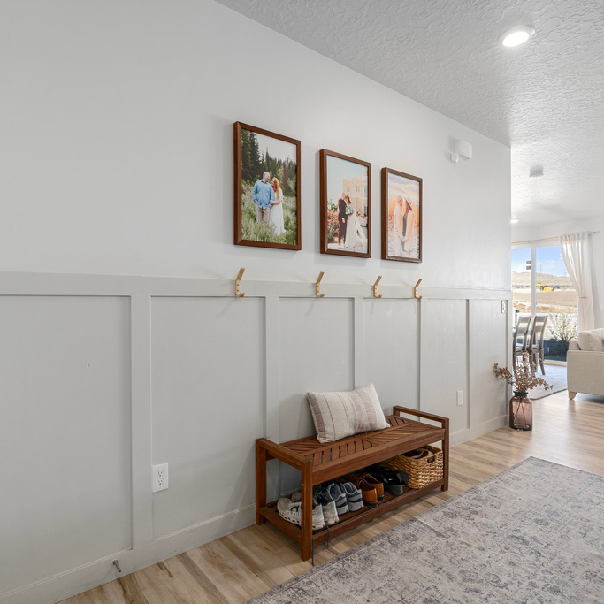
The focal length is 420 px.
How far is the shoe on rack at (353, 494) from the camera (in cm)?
203.5
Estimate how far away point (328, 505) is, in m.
1.93
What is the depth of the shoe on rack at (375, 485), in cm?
217.6
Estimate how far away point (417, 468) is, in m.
2.36
